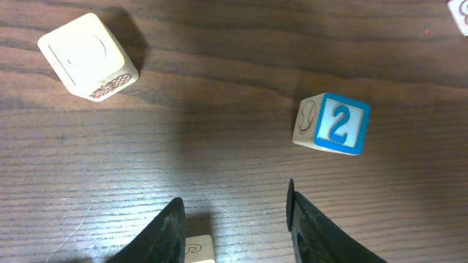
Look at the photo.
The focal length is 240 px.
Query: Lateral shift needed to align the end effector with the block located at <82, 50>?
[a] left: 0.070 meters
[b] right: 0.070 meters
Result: a
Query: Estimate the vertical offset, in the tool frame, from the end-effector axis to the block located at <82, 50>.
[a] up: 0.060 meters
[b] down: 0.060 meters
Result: a
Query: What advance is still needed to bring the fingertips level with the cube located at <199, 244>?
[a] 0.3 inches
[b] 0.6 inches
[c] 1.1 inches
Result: c
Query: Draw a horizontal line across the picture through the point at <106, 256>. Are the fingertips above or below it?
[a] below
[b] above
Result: b
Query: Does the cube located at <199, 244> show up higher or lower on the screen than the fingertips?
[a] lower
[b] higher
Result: a
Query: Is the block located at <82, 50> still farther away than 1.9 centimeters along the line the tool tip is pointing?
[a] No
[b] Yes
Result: b
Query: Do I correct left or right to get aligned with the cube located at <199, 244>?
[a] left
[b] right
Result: a
